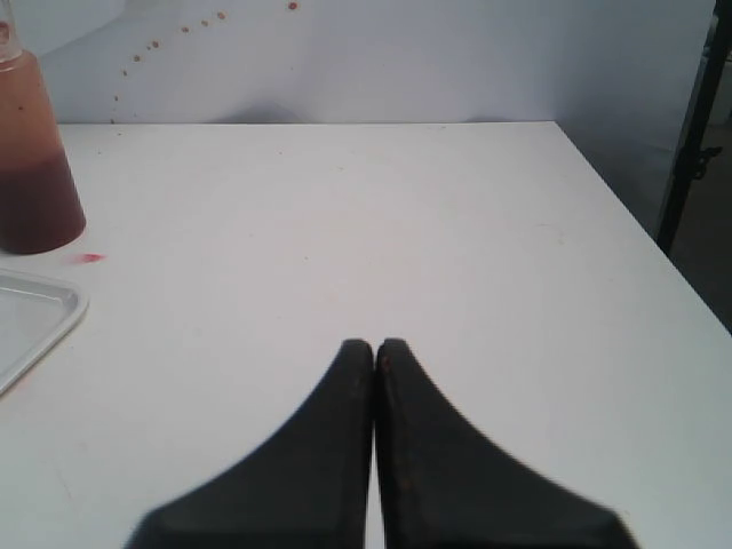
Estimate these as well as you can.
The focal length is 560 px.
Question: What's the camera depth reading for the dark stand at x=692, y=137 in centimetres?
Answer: 76.1

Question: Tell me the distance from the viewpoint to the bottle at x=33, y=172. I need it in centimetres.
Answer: 43.5

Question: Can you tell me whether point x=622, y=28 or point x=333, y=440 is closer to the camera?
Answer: point x=333, y=440

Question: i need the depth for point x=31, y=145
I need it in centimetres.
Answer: 42.6

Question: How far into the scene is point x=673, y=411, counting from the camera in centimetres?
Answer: 34.0

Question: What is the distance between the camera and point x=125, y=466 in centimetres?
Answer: 30.3

